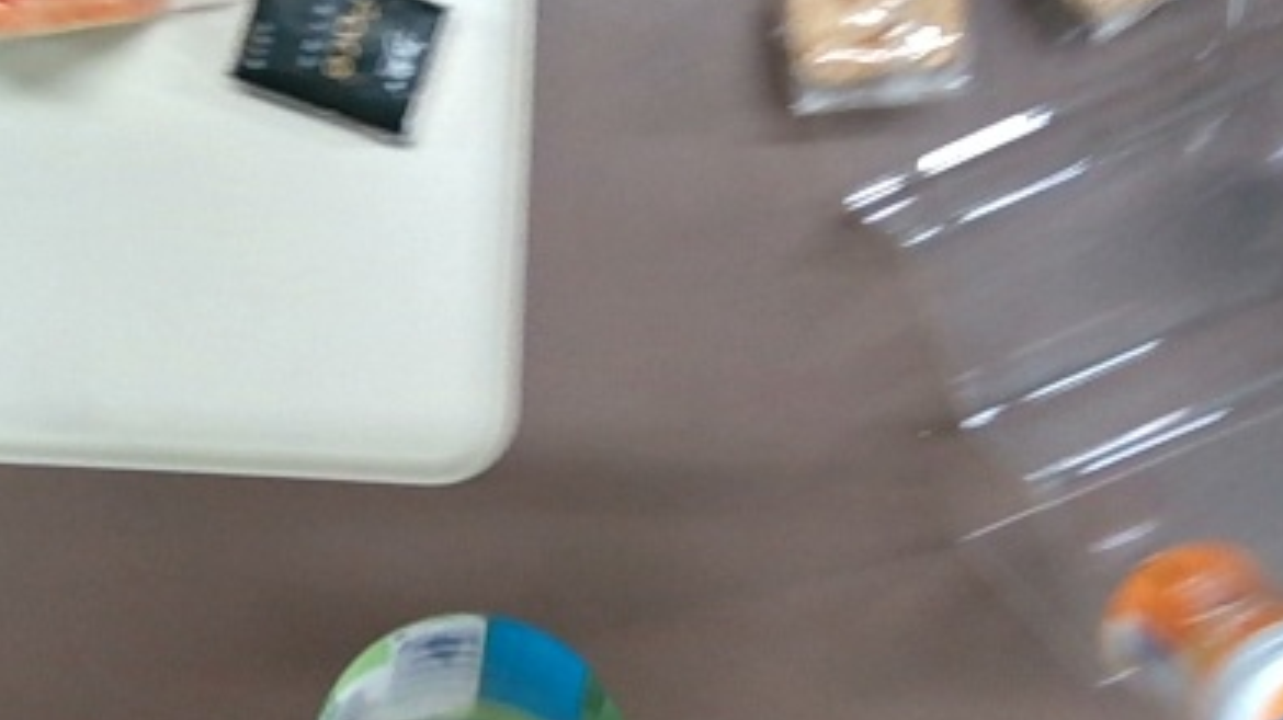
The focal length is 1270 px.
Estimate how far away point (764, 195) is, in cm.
52.5
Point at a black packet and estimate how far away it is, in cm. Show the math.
Pixel: (343, 47)
Edge pixels: (255, 12), (426, 72)
Size in pixels = sqrt((426 - 255)**2 + (72 - 12)**2) = 181 px
True size ~ 6.9 cm
Distance from the camera = focal length * true size / size in pixels = 1270 * 6.9 / 181 = 48.4 cm
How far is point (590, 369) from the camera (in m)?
0.543
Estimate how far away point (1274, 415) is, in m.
0.542
